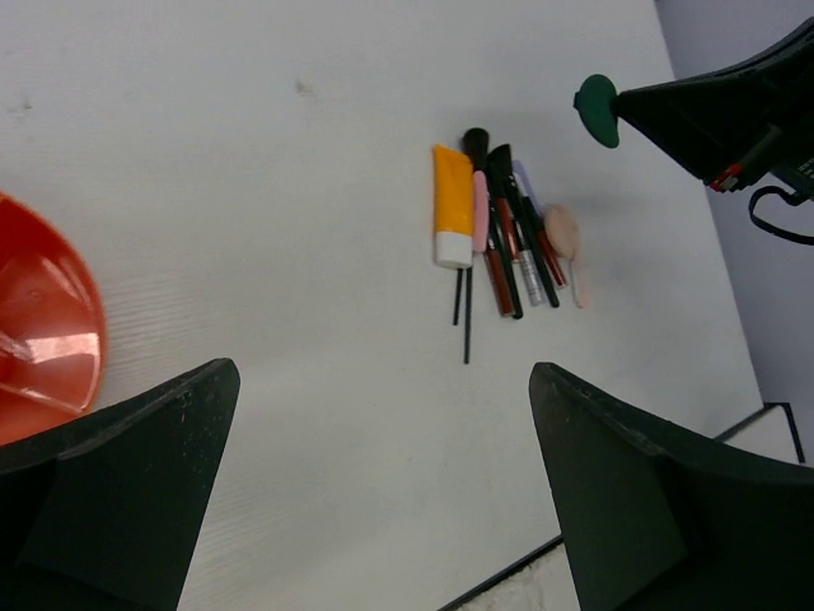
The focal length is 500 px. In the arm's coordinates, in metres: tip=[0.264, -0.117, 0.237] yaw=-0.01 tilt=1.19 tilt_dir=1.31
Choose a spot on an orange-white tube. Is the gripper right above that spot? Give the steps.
Orange-white tube: at (453, 166)
Spot straight below the gripper: (220, 402)
Error right in the picture ≈ 0.186 m
Error up in the picture ≈ 0.222 m
Picture right, in the arm's axes = (cos(yaw), sin(yaw)) = (cos(-0.01), sin(-0.01)) = (1.000, -0.010)
Picture up, in the arm's axes = (-sin(yaw), cos(yaw)) = (0.010, 1.000)
Move = error right × picture right + error up × picture up = 0.186 × (1.000, -0.010) + 0.222 × (0.010, 1.000) = (0.188, 0.220) m
Target = tip + move = (0.264, -0.117) + (0.188, 0.220) = (0.452, 0.103) m
Length of the move = √(0.188² + 0.220²) = 0.289 m
Lined up (within 0.02 m)? 0.289 ≥ 0.02, so no
